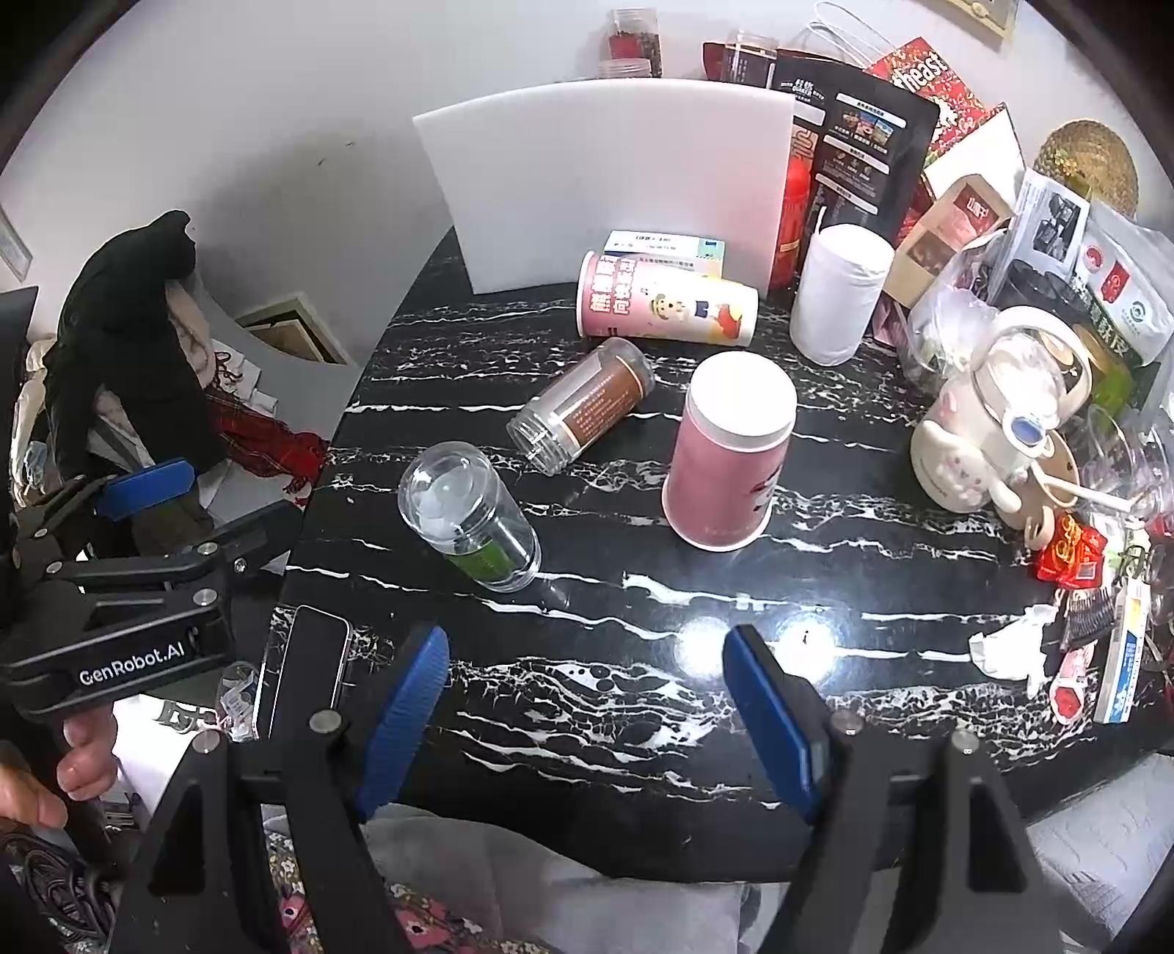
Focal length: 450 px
To grasp the brown label seen at column 613, row 392, the gripper must open about 0.04 m.
In terms of distance to the camera, between the brown label seen at column 613, row 392 and the pink cup seen at column 739, row 402 the larger belongs to the brown label.
